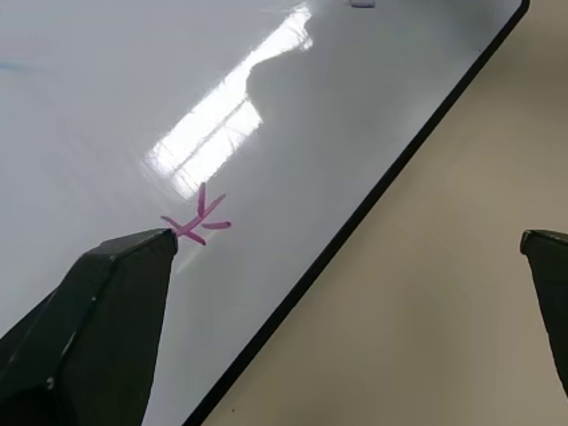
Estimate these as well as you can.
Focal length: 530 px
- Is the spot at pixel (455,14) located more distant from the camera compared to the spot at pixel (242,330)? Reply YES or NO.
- YES.
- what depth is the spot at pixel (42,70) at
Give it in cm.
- Its depth is about 16.5 cm.
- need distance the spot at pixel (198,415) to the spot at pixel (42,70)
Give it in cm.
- They're about 11.6 cm apart.
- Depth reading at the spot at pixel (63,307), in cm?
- Looks like 6.8 cm.
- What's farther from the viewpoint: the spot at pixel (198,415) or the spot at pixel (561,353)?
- The spot at pixel (198,415).
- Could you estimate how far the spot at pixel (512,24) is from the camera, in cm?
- 24.1 cm.
